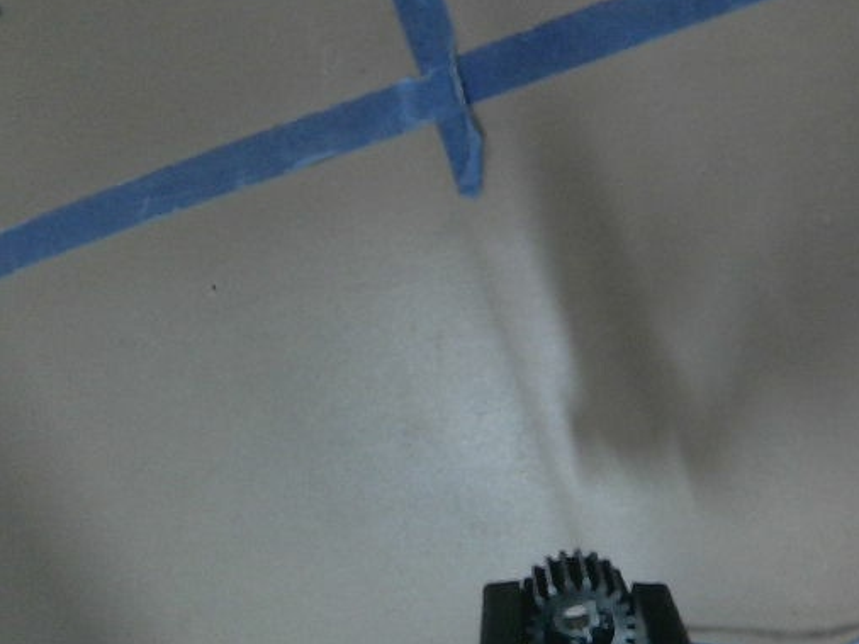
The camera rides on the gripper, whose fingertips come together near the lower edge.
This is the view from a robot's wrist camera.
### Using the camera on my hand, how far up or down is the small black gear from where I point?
1.1 cm up

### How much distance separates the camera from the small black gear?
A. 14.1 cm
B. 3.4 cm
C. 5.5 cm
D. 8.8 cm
A. 14.1 cm

